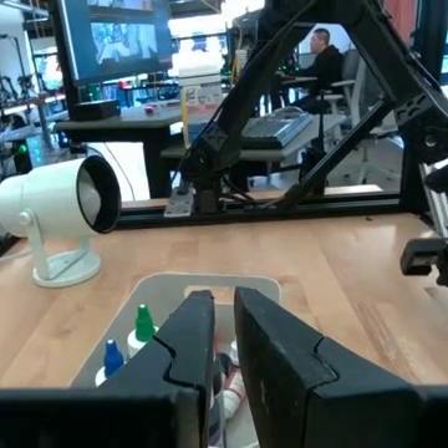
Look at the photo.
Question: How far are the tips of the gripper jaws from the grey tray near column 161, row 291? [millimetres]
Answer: 312 millimetres

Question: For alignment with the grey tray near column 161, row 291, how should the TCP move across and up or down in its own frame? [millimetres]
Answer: left by 33 millimetres and down by 148 millimetres

